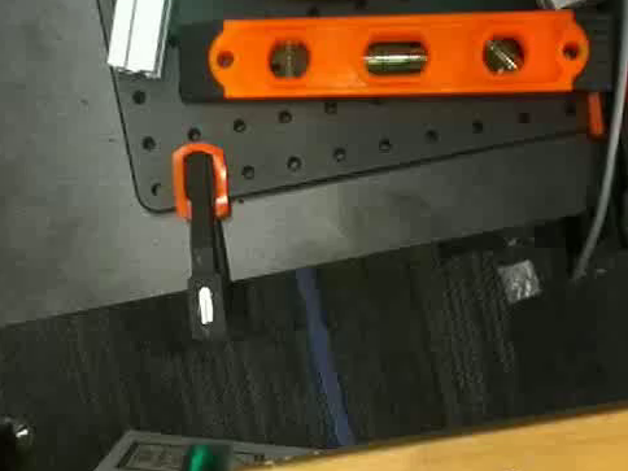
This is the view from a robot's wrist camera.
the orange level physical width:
0.043 m.
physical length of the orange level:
0.204 m.
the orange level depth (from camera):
0.508 m.
